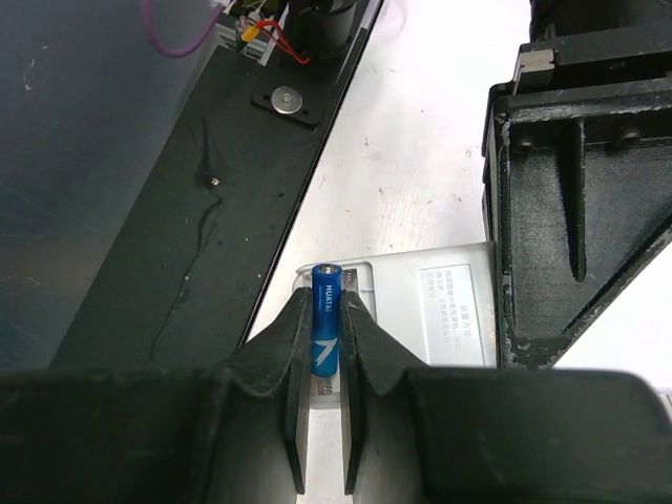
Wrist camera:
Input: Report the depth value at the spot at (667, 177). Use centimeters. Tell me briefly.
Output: The depth of the spot at (667, 177) is 12.3 cm.
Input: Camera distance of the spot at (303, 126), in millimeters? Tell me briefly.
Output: From the viewpoint of this photo, the spot at (303, 126) is 403 mm away.
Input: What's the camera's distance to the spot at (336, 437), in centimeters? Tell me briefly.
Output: The estimated depth of the spot at (336, 437) from the camera is 33.9 cm.
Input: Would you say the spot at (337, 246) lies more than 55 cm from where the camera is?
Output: No.
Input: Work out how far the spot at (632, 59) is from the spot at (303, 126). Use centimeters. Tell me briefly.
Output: The Euclidean distance from the spot at (632, 59) to the spot at (303, 126) measures 31.3 cm.
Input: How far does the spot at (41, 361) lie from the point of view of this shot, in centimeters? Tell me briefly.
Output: The distance between the lens and the spot at (41, 361) is 32.3 cm.
